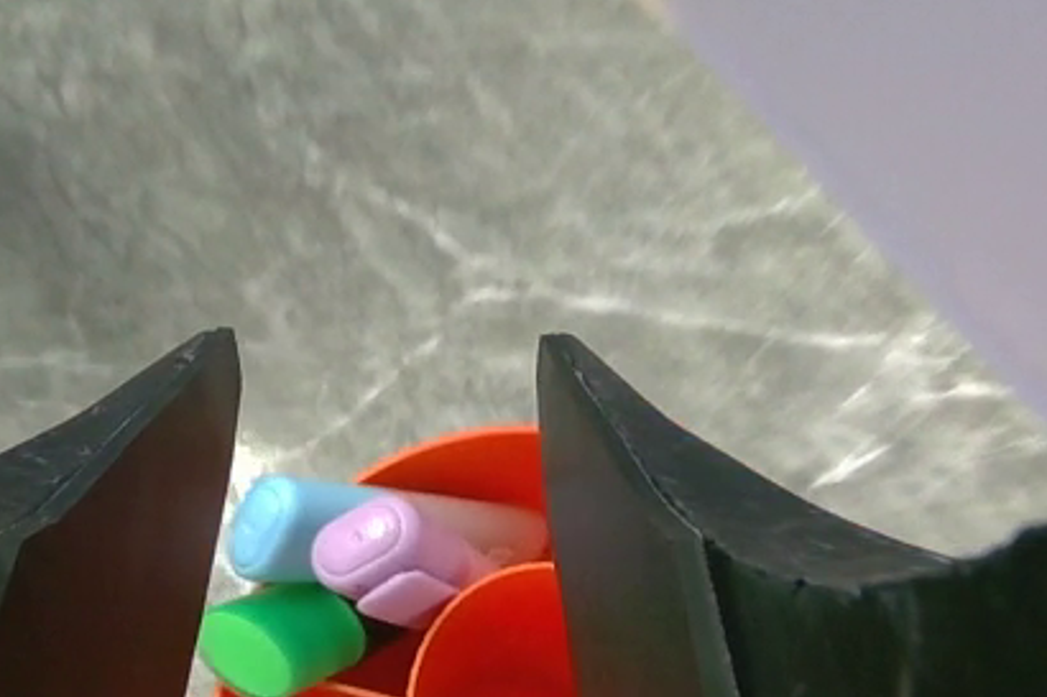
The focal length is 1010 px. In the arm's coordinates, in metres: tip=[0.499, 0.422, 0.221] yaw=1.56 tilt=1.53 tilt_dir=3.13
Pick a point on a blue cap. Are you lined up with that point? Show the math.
Blue cap: at (282, 511)
Spot straight below the gripper: (385, 518)
Gap right in the image ≈ -0.022 m
Gap up in the image ≈ 0.007 m
Image right, in the arm's axes = (cos(yaw), sin(yaw)) = (cos(1.56), sin(1.56)) = (0.011, 1.000)
Image up, in the arm's axes = (-sin(yaw), cos(yaw)) = (-1.000, 0.011)
Move = gap right · image right + gap up · image up = -0.022 · (0.011, 1.000) + 0.007 · (-1.000, 0.011) = (-0.007, -0.022) m
New position = tip + move = (0.499, 0.422) + (-0.007, -0.022) = (0.492, 0.400) m
Distance to move = √((-0.007)² + (-0.022)²) = 0.023 m
Lined up (within 0.02 m)? 0.023 ≥ 0.02, so no
